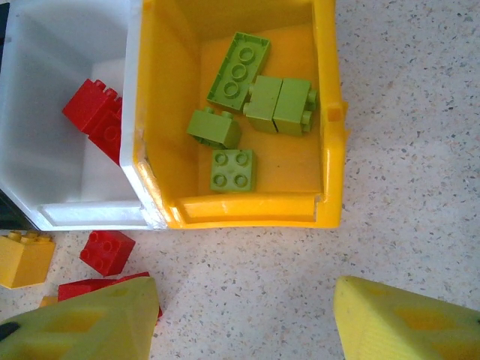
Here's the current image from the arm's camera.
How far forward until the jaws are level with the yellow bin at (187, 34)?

Roughly 19.9 cm ahead of the tips.

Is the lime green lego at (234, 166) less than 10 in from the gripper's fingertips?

Yes

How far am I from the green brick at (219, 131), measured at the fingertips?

Approximately 14.0 cm.

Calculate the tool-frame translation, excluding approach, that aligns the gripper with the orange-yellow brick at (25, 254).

It's 18.9 cm left and 9.5 cm down.

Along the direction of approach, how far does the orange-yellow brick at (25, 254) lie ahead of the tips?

Close to 12.9 cm.

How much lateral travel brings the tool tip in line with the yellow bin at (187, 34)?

Should be 4.6 cm left.

